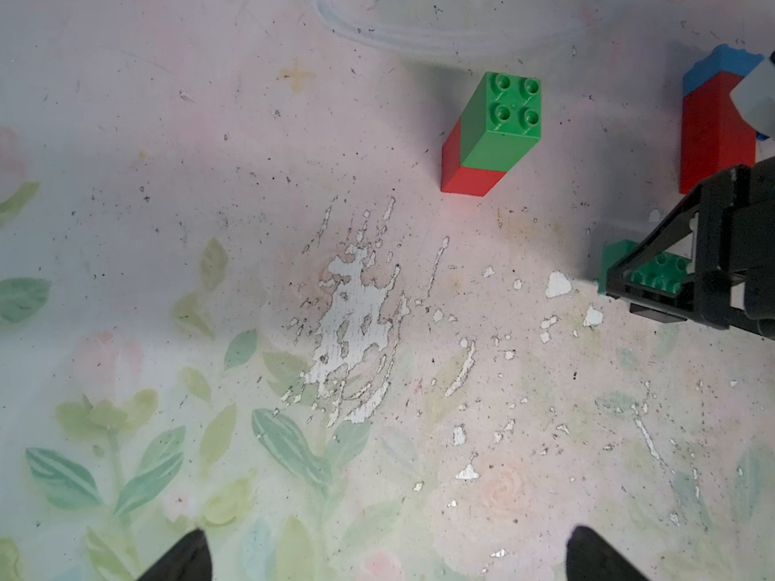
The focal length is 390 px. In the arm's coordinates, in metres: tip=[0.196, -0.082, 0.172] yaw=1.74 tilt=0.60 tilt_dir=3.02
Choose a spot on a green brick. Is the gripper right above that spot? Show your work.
Green brick: pixel (500, 121)
Spot straight below the gripper: (339, 421)
Error right in the picture ~ 0.076 m
Error up in the picture ~ 0.151 m
Picture right, in the arm's axes = (cos(yaw), sin(yaw)) = (cos(1.74), sin(1.74)) = (-0.168, 0.986)
Picture up, in the arm's axes = (-sin(yaw), cos(yaw)) = (-0.986, -0.168)
Move = error right * picture right + error up * picture up = 0.076 * (-0.168, 0.986) + 0.151 * (-0.986, -0.168) = (-0.162, 0.050) m
New position = tip + move = (0.196, -0.082) + (-0.162, 0.050) = (0.034, -0.032) m
Distance to move = sqrt((-0.162)**2 + 0.050**2) = 0.170 m
Lined up (within 0.02 m)? 0.170 >= 0.02, so no
